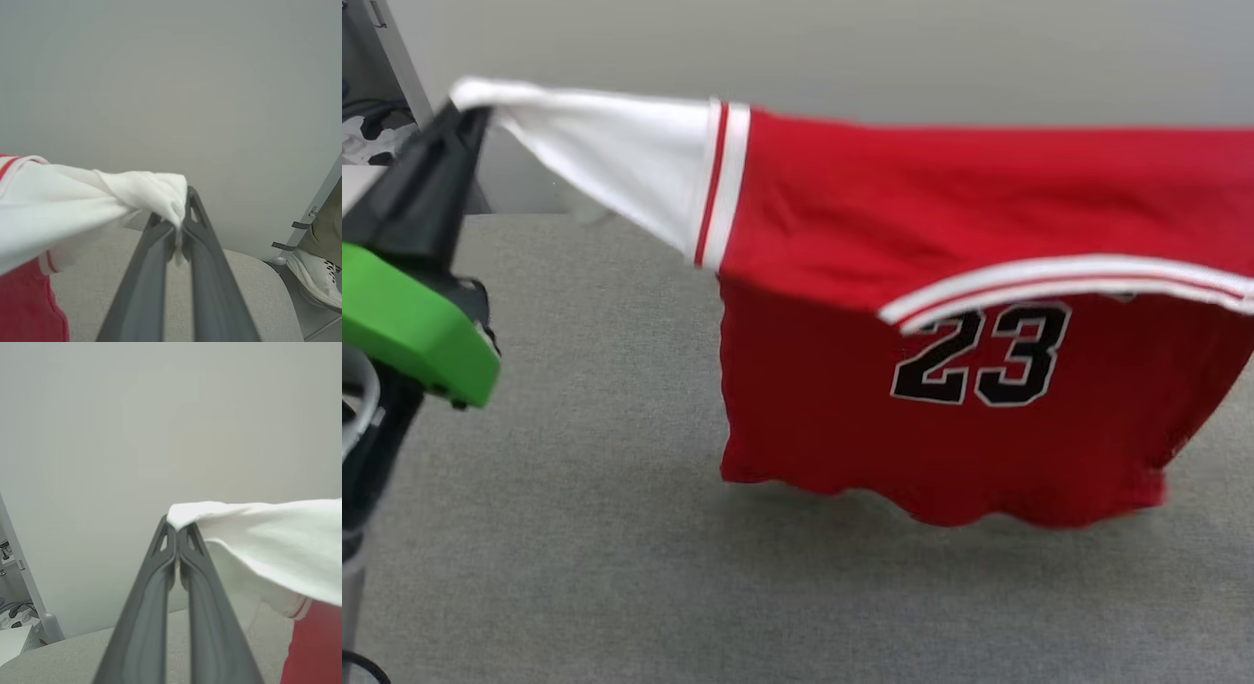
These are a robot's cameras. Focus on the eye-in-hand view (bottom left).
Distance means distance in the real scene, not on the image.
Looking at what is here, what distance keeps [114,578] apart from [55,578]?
0.583 feet

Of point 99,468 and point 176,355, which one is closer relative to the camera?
point 176,355

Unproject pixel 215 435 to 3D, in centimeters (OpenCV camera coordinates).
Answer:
(11.7, -20.5, 60.0)

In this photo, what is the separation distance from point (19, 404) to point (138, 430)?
27.7 cm

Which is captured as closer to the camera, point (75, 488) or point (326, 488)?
point (75, 488)

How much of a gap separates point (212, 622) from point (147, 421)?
1.863 feet

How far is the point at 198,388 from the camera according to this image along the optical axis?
1.801 feet

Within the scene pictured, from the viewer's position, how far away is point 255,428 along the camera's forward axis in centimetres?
60.8

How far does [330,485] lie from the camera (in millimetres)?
708

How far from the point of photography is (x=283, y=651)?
429 millimetres

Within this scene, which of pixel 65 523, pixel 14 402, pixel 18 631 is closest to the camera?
pixel 14 402

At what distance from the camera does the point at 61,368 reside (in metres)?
0.492

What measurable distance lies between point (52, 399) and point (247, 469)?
523 millimetres

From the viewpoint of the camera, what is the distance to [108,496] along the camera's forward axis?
2.063 ft

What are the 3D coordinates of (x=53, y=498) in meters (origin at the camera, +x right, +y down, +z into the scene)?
(-0.315, -0.038, 0.615)

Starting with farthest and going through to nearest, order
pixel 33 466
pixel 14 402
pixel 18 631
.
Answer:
pixel 18 631 → pixel 33 466 → pixel 14 402

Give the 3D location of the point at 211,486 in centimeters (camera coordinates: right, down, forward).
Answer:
(11.4, -7.5, 65.5)

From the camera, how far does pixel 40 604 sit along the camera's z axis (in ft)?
2.430

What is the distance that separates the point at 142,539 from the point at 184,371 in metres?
0.457

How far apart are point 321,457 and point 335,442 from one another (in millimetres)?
55

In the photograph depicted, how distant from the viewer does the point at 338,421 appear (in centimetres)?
63.1

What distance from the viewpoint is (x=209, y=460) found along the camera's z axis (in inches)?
24.60

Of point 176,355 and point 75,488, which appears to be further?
point 75,488
